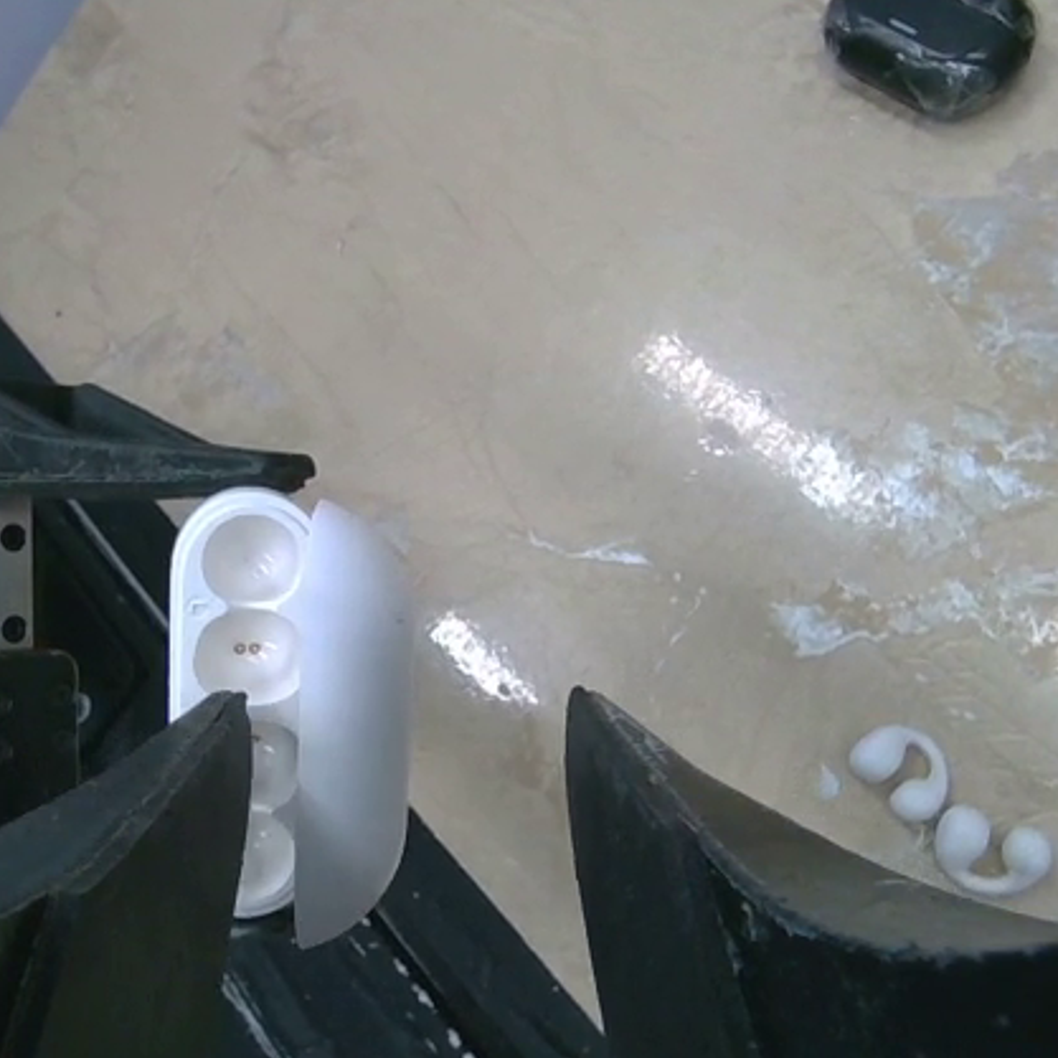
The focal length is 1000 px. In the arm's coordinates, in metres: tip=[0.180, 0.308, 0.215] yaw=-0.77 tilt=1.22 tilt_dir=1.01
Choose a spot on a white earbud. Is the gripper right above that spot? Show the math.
White earbud: at (965, 828)
Where the gripper would land: (404, 711)
Gap right in the image ≈ 0.066 m
Gap up in the image ≈ -0.011 m
Image right, in the arm's axes = (cos(yaw), sin(yaw)) = (cos(-0.77), sin(-0.77)) = (0.718, -0.696)
Image up, in the arm's axes = (-sin(yaw), cos(yaw)) = (0.696, 0.718)
Move = gap right × image right + gap up × image up = 0.066 × (0.718, -0.696) + (-0.011) × (0.696, 0.718) = (0.040, -0.054) m
New position = tip + move = (0.180, 0.308) + (0.040, -0.054) = (0.220, 0.254) m
Length of the move = √(0.040² + (-0.054)²) = 0.067 m
Lined up (within 0.02 m)? 0.067 ≥ 0.02, so no
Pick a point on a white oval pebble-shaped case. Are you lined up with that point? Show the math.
White oval pebble-shaped case: at (287, 602)
Where the gripper would land: (404, 711)
Gap right in the image ≈ -0.012 m
Gap up in the image ≈ 0.015 m
Image right, in the arm's axes = (cos(yaw), sin(yaw)) = (cos(-0.77), sin(-0.77)) = (0.718, -0.696)
Image up, in the arm's axes = (-sin(yaw), cos(yaw)) = (0.696, 0.718)
Move = gap right × image right + gap up × image up = -0.012 × (0.718, -0.696) + 0.015 × (0.696, 0.718) = (0.002, 0.019) m
New position = tip + move = (0.180, 0.308) + (0.002, 0.019) = (0.182, 0.327) m
Length of the move = √(0.002² + 0.019²) = 0.019 m
Lined up (within 0.02 m)? 0.019 < 0.02, so yes
